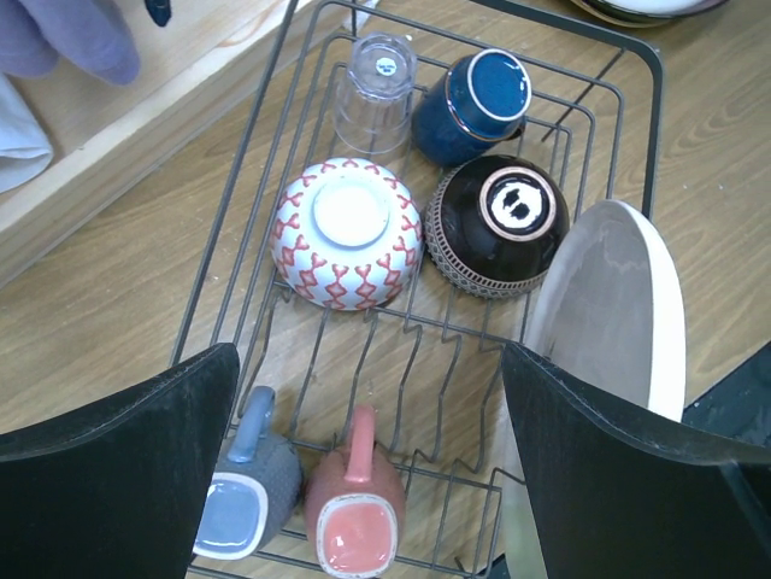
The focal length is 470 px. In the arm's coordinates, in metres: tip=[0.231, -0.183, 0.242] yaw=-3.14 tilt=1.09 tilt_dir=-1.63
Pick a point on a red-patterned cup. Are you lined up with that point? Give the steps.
Red-patterned cup: at (354, 495)
Spot straight below the gripper: (346, 379)
Error right in the picture ~ 0.002 m
Error up in the picture ~ -0.065 m
Picture right, in the arm's axes = (cos(yaw), sin(yaw)) = (cos(-3.14), sin(-3.14)) = (-1.000, -0.002)
Picture up, in the arm's axes = (-sin(yaw), cos(yaw)) = (0.002, -1.000)
Move = error right * picture right + error up * picture up = 0.002 * (-1.000, -0.002) + (-0.065) * (0.002, -1.000) = (-0.002, 0.065) m
Goal = tip + move = (0.231, -0.183) + (-0.002, 0.065) = (0.229, -0.118) m
Distance to move = sqrt((-0.002)**2 + 0.065**2) = 0.065 m
Lined up (within 0.02 m)? 0.065 >= 0.02, so no
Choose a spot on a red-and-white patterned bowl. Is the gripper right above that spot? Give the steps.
Red-and-white patterned bowl: at (346, 235)
Spot straight below the gripper: (346, 379)
Error right in the picture ~ -0.005 m
Error up in the picture ~ 0.089 m
Picture right, in the arm's axes = (cos(yaw), sin(yaw)) = (cos(-3.14), sin(-3.14)) = (-1.000, -0.002)
Picture up, in the arm's axes = (-sin(yaw), cos(yaw)) = (0.002, -1.000)
Move = error right * picture right + error up * picture up = -0.005 * (-1.000, -0.002) + 0.089 * (0.002, -1.000) = (0.005, -0.089) m
Goal = tip + move = (0.231, -0.183) + (0.005, -0.089) = (0.236, -0.272) m
Distance to move = sqrt(0.005**2 + (-0.089)**2) = 0.089 m
Lined up (within 0.02 m)? 0.089 >= 0.02, so no
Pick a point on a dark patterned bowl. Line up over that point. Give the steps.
Dark patterned bowl: at (496, 220)
Spot straight below the gripper: (346, 379)
Error right in the picture ~ 0.095 m
Error up in the picture ~ 0.102 m
Picture right, in the arm's axes = (cos(yaw), sin(yaw)) = (cos(-3.14), sin(-3.14)) = (-1.000, -0.002)
Picture up, in the arm's axes = (-sin(yaw), cos(yaw)) = (0.002, -1.000)
Move = error right * picture right + error up * picture up = 0.095 * (-1.000, -0.002) + 0.102 * (0.002, -1.000) = (-0.095, -0.102) m
Goal = tip + move = (0.231, -0.183) + (-0.095, -0.102) = (0.136, -0.285) m
Distance to move = sqrt((-0.095)**2 + (-0.102)**2) = 0.139 m
Lined up to begin with (within 0.02 m)? 0.139 >= 0.02, so no
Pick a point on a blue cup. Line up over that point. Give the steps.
Blue cup: at (477, 103)
Spot straight below the gripper: (346, 379)
Error right in the picture ~ 0.078 m
Error up in the picture ~ 0.174 m
Picture right, in the arm's axes = (cos(yaw), sin(yaw)) = (cos(-3.14), sin(-3.14)) = (-1.000, -0.002)
Picture up, in the arm's axes = (-sin(yaw), cos(yaw)) = (0.002, -1.000)
Move = error right * picture right + error up * picture up = 0.078 * (-1.000, -0.002) + 0.174 * (0.002, -1.000) = (-0.078, -0.174) m
Goal = tip + move = (0.231, -0.183) + (-0.078, -0.174) = (0.153, -0.357) m
Distance to move = sqrt((-0.078)**2 + (-0.174)**2) = 0.191 m
Lined up to begin with (within 0.02 m)? 0.191 >= 0.02, so no
